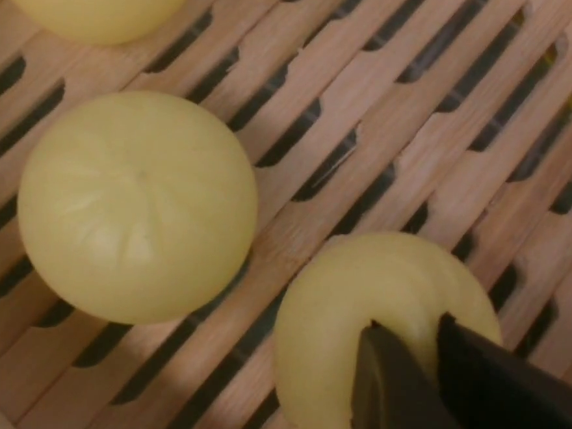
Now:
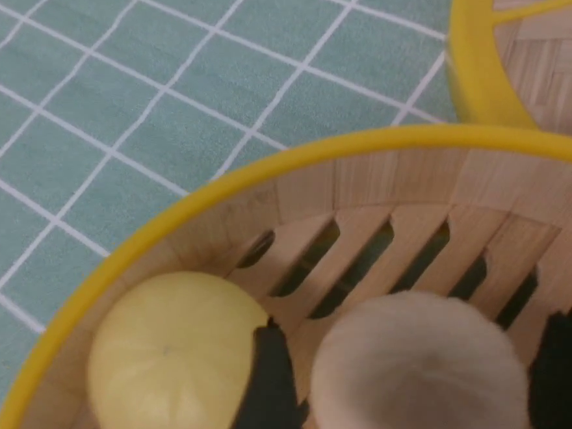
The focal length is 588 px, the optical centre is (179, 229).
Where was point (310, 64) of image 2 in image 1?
out of view
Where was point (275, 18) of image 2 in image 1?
out of view
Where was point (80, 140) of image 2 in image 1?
out of view
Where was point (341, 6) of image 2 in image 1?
out of view
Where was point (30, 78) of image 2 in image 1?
out of view
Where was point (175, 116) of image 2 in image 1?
out of view
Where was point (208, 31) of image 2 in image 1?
out of view
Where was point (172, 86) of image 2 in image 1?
out of view
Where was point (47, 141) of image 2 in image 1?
out of view
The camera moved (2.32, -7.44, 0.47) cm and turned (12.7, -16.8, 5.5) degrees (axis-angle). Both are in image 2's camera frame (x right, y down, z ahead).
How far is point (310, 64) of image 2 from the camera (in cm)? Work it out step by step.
Match in image 1: out of view, so can't triangulate
Depth by eye ≈ 23.5 cm
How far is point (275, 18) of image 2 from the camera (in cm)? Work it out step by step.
Match in image 1: out of view, so can't triangulate
Depth by eye ≈ 24.9 cm
